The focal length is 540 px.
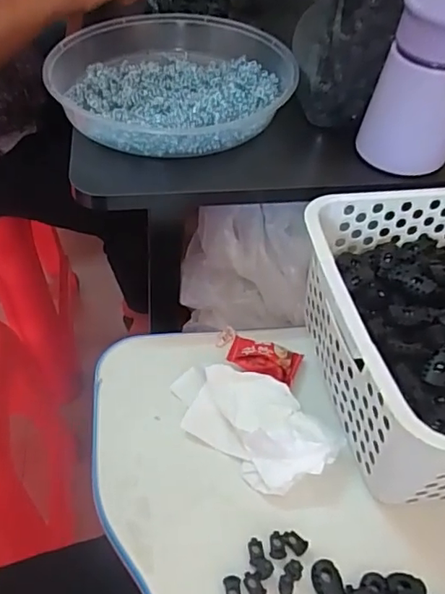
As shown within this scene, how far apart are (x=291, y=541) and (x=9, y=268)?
0.74 m

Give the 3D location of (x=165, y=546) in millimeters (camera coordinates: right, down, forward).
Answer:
(-39, 158, 344)

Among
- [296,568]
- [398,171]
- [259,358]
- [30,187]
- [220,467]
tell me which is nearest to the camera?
[296,568]

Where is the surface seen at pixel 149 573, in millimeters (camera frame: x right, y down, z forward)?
(-47, 171, 334)

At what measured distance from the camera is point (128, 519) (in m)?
0.35

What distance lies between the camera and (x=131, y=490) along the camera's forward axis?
36.6cm

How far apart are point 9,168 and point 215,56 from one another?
40.8cm

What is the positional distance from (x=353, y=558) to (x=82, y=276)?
3.757 feet

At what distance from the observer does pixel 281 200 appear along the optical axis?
1.501 feet

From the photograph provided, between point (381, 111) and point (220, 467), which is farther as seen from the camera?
point (381, 111)

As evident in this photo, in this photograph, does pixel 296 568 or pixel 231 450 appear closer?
pixel 296 568

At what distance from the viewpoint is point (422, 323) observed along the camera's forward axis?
1.238 ft

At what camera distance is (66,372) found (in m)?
1.09

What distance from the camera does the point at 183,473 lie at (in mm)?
379

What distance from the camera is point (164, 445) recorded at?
15.49 inches

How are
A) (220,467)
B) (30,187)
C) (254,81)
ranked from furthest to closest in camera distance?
(30,187) → (254,81) → (220,467)

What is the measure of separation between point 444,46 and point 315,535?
1.138 feet

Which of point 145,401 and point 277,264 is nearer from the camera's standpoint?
point 145,401

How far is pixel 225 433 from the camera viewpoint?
0.40 m

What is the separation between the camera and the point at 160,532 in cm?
35.0

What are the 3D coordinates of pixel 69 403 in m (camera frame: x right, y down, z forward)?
(-0.322, 0.220, 1.086)

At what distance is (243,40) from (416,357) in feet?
1.30
